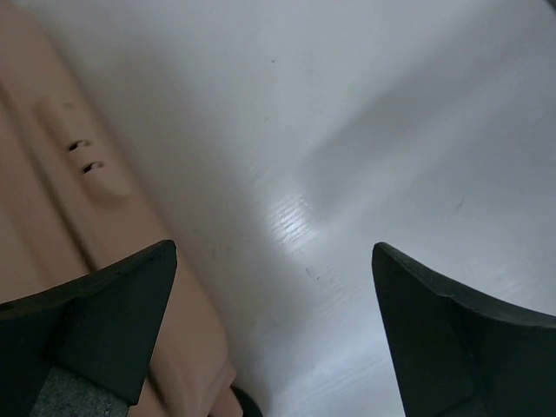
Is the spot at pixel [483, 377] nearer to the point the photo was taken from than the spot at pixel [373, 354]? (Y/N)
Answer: Y
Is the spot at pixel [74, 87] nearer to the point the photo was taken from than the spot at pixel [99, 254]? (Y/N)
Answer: N
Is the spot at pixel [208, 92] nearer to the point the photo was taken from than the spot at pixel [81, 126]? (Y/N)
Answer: N
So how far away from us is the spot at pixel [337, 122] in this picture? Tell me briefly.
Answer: Estimated at 0.251 m.
